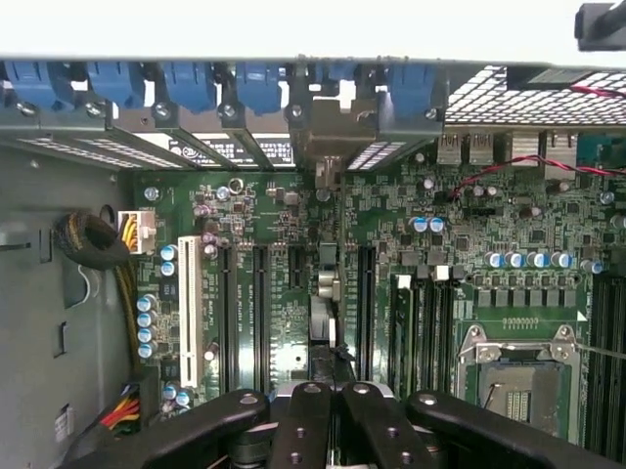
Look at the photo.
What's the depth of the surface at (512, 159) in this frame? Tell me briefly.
It's roughly 0.191 metres from the lens.
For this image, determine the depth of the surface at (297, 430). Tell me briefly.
About 0.085 metres.
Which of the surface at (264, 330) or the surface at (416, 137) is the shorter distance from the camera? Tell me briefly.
The surface at (416, 137), it seems.
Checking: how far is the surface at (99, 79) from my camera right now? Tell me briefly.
The depth is 0.103 metres.
